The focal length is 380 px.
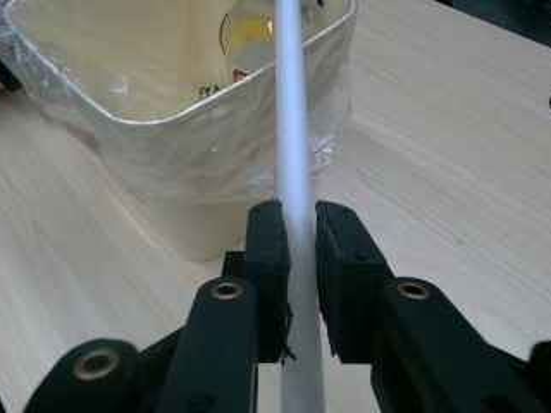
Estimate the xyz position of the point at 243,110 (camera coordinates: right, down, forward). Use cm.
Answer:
(-1.5, -4.5, 17.4)

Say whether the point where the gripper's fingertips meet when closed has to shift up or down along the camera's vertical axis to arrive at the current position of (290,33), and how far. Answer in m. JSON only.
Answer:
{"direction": "up", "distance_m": 0.079}

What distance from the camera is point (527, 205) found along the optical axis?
304 mm

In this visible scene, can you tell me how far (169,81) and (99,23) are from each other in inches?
2.99

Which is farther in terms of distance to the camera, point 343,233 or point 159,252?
point 159,252

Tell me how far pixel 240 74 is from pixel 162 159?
83mm

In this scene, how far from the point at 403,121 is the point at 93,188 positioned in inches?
11.32

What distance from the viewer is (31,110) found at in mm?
368

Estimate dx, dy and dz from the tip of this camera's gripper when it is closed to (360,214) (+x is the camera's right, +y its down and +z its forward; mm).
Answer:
(61, 0, 186)

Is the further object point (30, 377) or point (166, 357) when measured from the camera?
point (30, 377)

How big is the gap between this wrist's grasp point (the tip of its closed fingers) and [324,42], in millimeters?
121

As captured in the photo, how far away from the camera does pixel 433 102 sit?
376 mm

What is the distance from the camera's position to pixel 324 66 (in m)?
0.203

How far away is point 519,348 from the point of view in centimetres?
24.1

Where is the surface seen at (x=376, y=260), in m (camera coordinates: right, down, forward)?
(0.020, 0.011, 0.076)

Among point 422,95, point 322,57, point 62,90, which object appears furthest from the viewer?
point 422,95

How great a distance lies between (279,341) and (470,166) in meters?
0.308

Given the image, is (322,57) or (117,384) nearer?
(117,384)

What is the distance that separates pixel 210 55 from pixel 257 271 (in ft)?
0.984

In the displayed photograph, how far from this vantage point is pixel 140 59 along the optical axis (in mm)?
287

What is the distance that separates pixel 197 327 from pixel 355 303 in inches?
1.31

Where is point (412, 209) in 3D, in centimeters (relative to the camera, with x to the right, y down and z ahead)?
(10.9, 0.2, 30.2)

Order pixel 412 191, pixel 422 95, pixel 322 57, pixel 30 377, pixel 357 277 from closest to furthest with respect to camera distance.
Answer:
pixel 357 277 < pixel 322 57 < pixel 30 377 < pixel 412 191 < pixel 422 95

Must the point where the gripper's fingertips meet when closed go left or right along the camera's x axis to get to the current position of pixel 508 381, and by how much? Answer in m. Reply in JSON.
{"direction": "right", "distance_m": 0.025}

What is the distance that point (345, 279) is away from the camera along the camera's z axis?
7.5cm

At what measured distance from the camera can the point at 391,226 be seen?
11.51 inches

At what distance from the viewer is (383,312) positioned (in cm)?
7.1
